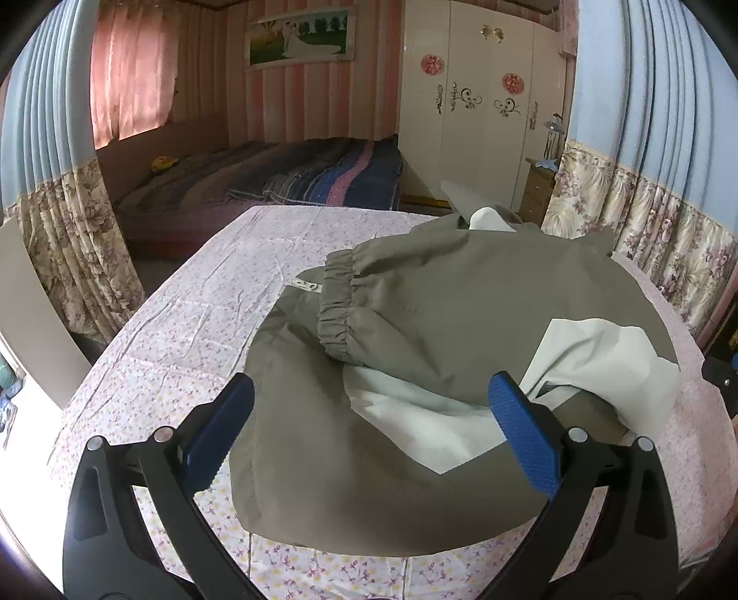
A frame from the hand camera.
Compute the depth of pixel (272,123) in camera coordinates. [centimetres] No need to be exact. 282
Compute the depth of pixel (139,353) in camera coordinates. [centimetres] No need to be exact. 26
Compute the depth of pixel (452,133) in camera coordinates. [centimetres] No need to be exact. 223
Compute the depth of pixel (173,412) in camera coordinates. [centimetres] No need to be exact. 22
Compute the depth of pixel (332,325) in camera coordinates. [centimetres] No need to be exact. 23
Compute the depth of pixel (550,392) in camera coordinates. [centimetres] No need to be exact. 17
